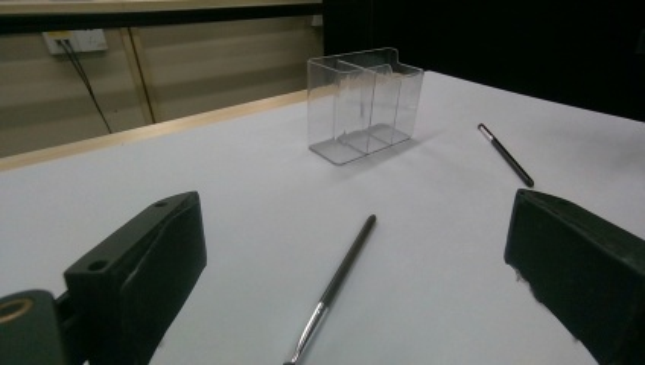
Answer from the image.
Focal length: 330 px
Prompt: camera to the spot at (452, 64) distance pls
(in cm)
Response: 116.7 centimeters

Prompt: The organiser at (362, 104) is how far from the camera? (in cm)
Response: 33.6 centimeters

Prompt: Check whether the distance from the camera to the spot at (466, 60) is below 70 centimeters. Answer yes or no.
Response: no

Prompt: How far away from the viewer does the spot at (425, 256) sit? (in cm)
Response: 24.7 centimeters

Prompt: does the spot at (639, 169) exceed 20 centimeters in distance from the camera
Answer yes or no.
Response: yes

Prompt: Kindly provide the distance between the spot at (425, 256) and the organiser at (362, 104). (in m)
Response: 0.166 meters

